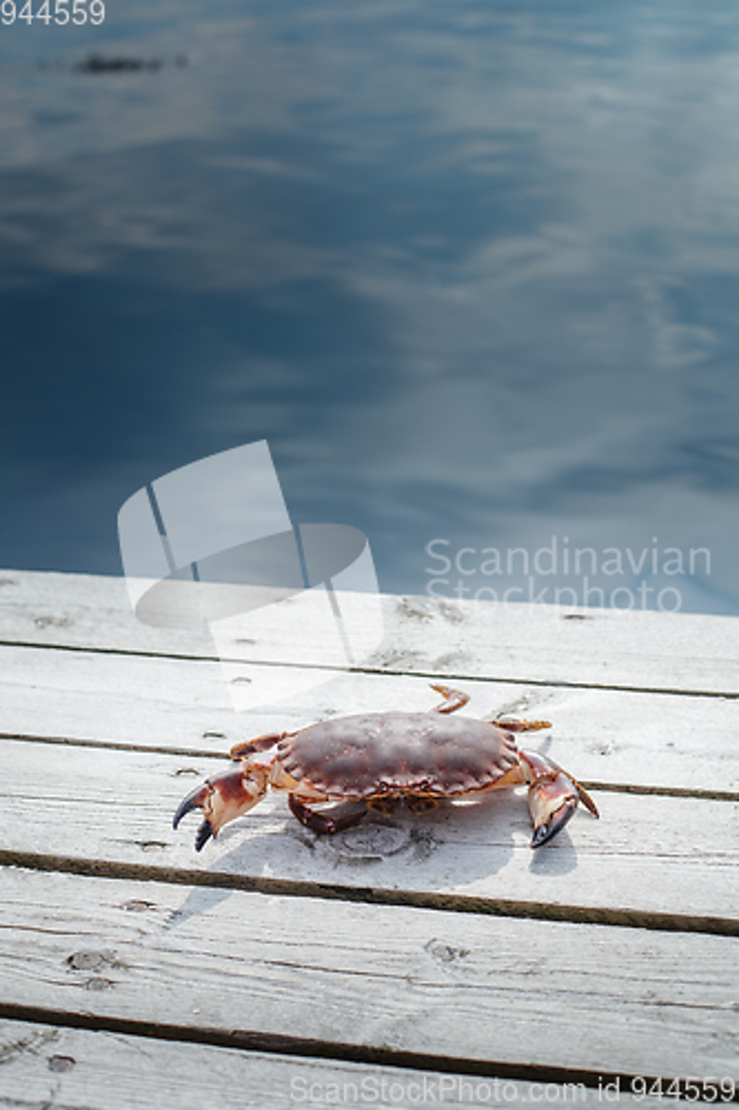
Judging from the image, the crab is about 22.1 centimeters long.
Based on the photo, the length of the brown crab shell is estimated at 13.5 centimeters.
